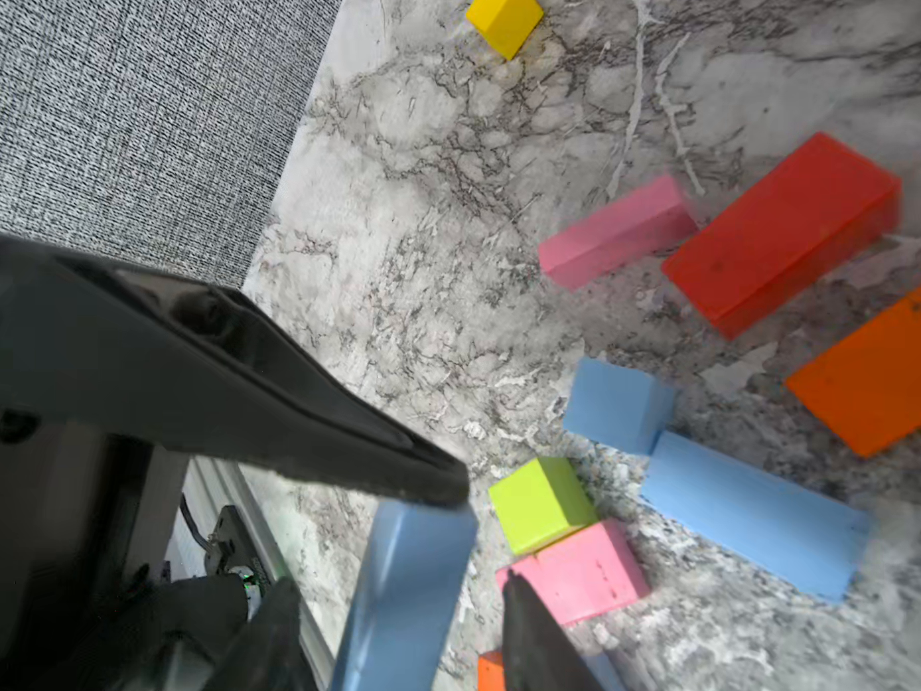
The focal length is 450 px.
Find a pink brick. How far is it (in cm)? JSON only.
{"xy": [649, 221], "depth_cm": 18.5}
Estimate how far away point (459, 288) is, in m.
0.296
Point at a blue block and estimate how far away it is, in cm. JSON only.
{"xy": [795, 531], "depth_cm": 14.6}
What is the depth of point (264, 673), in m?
0.072
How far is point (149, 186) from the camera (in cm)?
52.6
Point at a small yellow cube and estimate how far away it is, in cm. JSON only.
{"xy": [503, 13], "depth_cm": 27.7}
